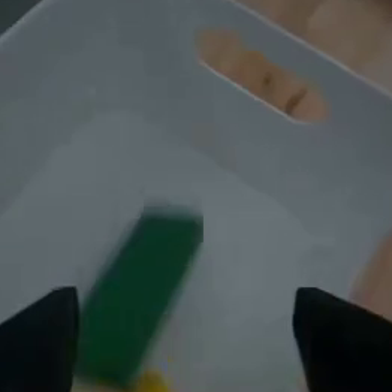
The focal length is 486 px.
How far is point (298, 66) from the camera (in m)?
0.17
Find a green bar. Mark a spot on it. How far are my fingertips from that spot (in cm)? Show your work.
Where the fingertips would meet: pixel (192, 313), depth ≈ 11.0 cm
Green bar: pixel (139, 292), depth ≈ 18.2 cm
Ahead = object depth - fingertip depth = 18.2 - 11.0 = 7.2 cm
Right of the fingertips ≈ -1.3 cm
Down from the fingertips ≈ 0.5 cm
Straight-line distance = √(ahead² + right² + down²) = √(7.2² + (-1.3)² + 0.5²) = 7.3 cm
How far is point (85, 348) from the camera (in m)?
0.17
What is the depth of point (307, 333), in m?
0.10
